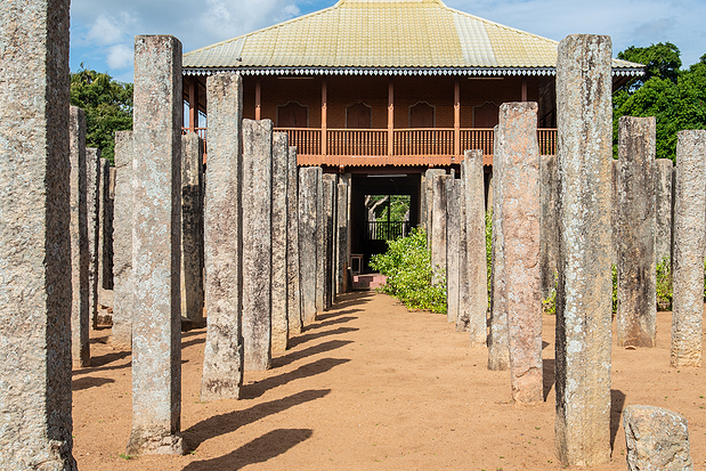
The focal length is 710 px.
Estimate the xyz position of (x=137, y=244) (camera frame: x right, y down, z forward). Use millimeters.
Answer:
(-1559, 67, 5238)

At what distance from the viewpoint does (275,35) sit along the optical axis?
77.4 ft

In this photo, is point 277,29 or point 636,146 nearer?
point 636,146

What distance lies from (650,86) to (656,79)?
480mm

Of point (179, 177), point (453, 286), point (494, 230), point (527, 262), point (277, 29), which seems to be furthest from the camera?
point (277, 29)

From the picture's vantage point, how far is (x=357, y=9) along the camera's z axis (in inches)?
1011

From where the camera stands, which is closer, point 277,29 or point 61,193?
point 61,193

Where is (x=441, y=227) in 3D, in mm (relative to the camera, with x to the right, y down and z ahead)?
(1792, -160, 14249)

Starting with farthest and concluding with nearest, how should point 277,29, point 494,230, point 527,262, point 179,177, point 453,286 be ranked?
point 277,29 > point 453,286 > point 494,230 > point 527,262 > point 179,177

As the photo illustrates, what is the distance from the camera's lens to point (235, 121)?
276 inches

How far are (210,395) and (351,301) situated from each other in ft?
35.8

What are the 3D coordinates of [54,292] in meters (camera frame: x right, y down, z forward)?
(-1.46, 0.28, 3.55)

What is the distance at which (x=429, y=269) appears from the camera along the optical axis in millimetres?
15909

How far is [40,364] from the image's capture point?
3472mm

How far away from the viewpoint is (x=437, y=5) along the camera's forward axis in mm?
26017

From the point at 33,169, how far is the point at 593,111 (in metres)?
3.40

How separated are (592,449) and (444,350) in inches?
204

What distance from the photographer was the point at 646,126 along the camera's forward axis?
916 cm

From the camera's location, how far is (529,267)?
21.3 ft

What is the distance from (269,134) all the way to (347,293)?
40.7 ft

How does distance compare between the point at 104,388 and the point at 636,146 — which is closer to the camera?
the point at 104,388

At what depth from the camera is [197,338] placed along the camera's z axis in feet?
36.4

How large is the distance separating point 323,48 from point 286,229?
14.2 metres
